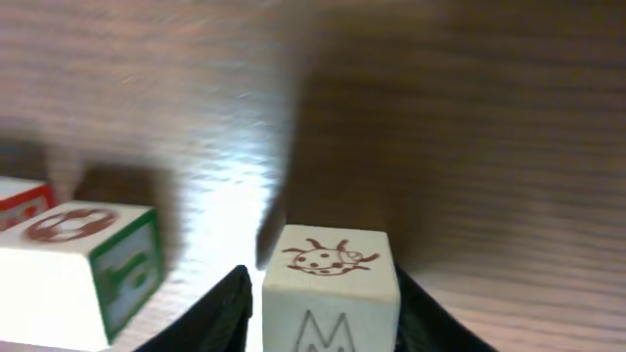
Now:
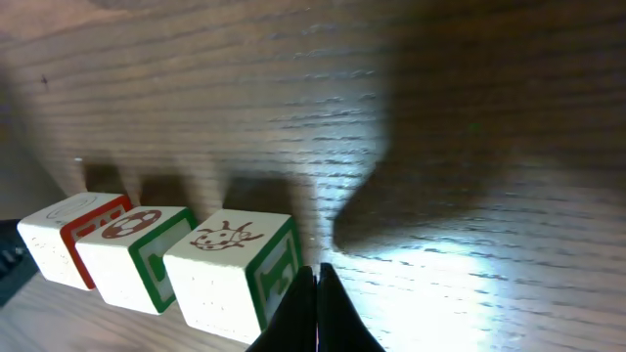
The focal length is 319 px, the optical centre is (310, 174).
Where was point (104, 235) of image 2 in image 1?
[28, 237]
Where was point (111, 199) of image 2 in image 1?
[28, 189]
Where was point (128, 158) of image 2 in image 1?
[69, 137]
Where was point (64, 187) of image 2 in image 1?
out of view
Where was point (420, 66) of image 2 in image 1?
[467, 97]
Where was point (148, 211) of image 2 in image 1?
[91, 210]
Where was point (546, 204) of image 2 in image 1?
[539, 231]
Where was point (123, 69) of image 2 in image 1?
[100, 22]
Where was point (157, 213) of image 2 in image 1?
[110, 213]
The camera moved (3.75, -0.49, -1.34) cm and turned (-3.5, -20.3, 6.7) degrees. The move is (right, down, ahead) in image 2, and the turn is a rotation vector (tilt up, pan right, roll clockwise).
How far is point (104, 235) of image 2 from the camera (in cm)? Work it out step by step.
In image 1: (28, 237)
Lens distortion: small
With the camera's turn undone = (28, 237) rotated by (3.5, 20.3, -6.7) degrees = (194, 227)
Shift in x = 194 - 104 = 90 px
Pixels from centre = 194 - 310 = -116 px
Depth = (focal length * move right - pixels from centre * move ahead) / shift = (319 * 3.75 - (-116) * (-1.34)) / 90 = (1196.25 - 155.44) / 90 = 1040.81 / 90 = 11.6 cm
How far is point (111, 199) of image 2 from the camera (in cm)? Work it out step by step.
In image 1: (28, 189)
Lens distortion: small
With the camera's turn undone = (28, 189) rotated by (3.5, 20.3, -6.7) degrees = (188, 189)
Shift in x = 188 - 111 = 77 px
Pixels from centre = 188 - 310 = -122 px
Depth = (focal length * move right - pixels from centre * move ahead) / shift = (319 * 3.75 - (-122) * (-1.34)) / 77 = (1196.25 - 163.48) / 77 = 1032.77 / 77 = 13.4 cm
